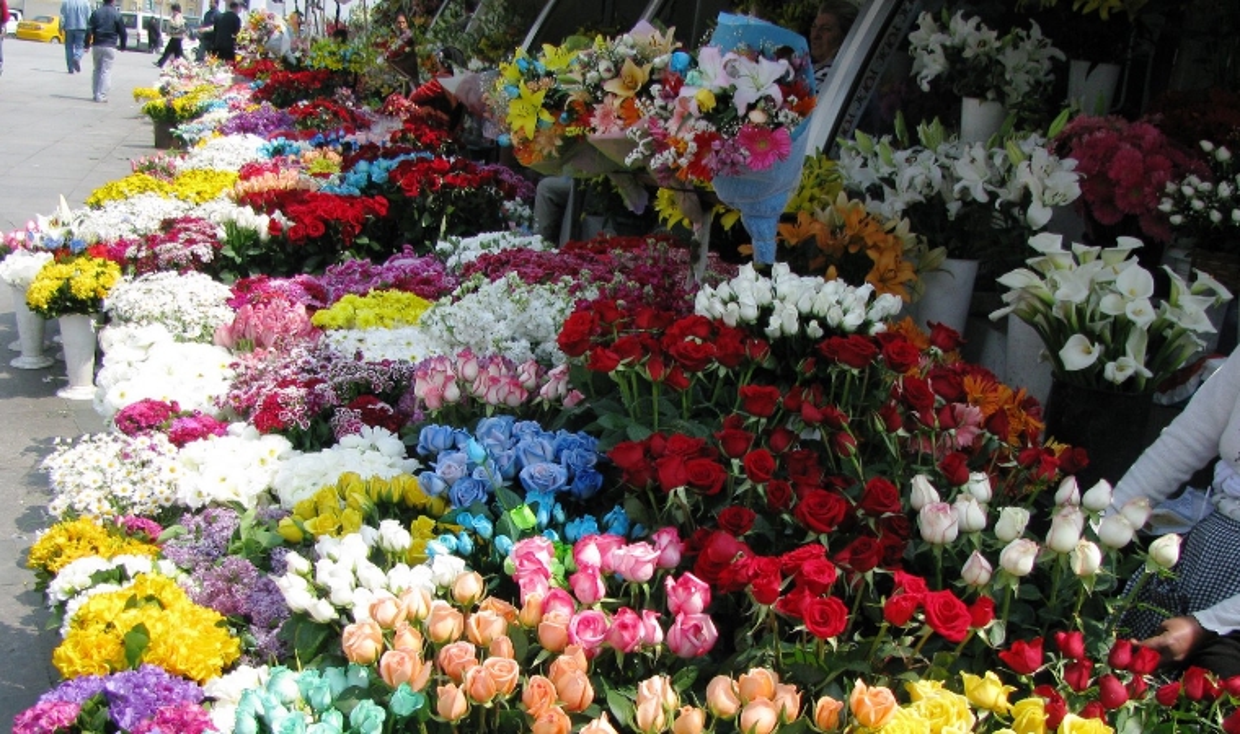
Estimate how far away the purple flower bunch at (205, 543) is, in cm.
266.4
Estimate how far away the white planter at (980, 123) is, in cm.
375.6
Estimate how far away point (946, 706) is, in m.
1.479
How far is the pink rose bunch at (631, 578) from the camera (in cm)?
172.8
